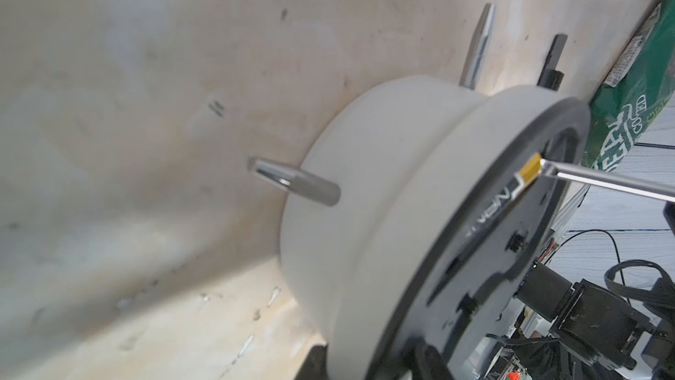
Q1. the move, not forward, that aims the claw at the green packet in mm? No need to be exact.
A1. right by 273 mm, up by 22 mm

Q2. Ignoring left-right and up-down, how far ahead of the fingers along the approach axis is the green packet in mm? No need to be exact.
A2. 250 mm

